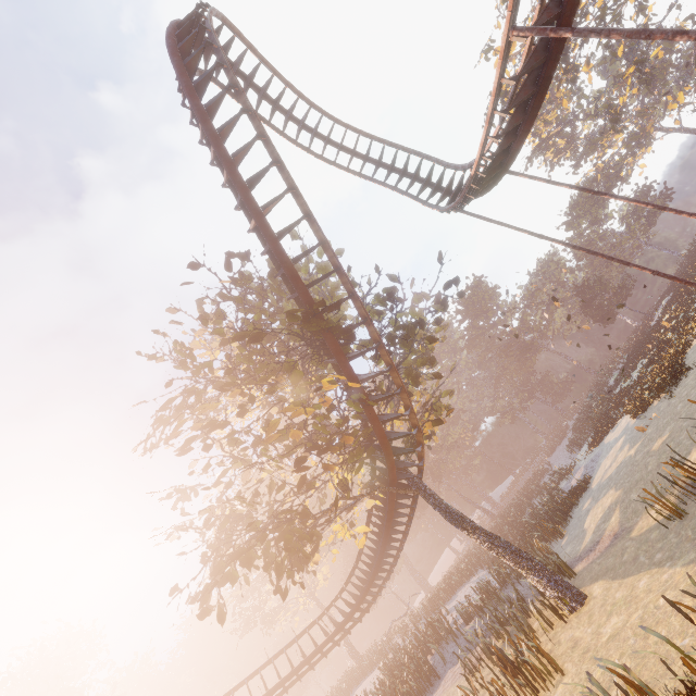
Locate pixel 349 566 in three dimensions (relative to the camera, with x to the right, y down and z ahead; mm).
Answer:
(233, 31132, 49688)

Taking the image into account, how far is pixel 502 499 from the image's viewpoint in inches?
2842

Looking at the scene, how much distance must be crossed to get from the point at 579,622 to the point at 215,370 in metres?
20.0

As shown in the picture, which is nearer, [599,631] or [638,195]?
[599,631]

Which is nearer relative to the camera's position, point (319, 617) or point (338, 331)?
point (338, 331)

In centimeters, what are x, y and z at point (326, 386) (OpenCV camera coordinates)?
(-65, 119, 1073)

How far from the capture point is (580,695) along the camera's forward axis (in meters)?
7.68

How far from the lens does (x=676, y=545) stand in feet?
30.3

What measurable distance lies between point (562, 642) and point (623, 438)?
1513cm

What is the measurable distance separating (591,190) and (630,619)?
1372 cm

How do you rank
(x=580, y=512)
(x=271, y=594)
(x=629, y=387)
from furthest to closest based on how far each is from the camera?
1. (x=271, y=594)
2. (x=629, y=387)
3. (x=580, y=512)

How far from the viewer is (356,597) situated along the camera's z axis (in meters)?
22.5

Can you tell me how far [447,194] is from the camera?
61.1ft

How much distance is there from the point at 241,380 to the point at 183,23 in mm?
12655

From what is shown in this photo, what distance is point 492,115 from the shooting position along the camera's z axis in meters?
9.59

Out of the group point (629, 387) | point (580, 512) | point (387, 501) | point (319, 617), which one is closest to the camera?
point (387, 501)

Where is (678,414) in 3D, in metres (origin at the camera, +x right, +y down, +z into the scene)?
(14.26, 2.89, 15.04)

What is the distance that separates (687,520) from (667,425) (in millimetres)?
7547

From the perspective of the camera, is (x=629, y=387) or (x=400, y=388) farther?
(x=629, y=387)

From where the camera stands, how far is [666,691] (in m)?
5.71

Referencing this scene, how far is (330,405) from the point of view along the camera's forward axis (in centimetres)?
1225

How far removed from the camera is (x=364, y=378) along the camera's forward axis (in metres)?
11.7

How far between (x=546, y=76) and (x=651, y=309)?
51514mm
